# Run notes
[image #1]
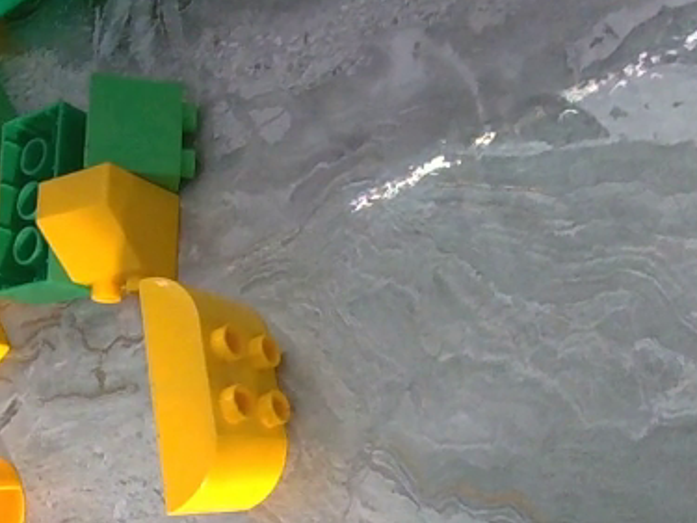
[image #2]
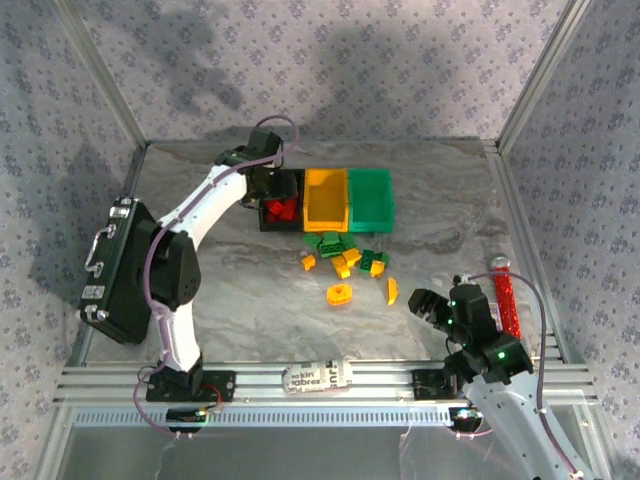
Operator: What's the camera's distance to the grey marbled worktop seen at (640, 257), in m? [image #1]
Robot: 0.165 m
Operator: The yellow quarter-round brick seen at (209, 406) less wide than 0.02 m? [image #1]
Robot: no
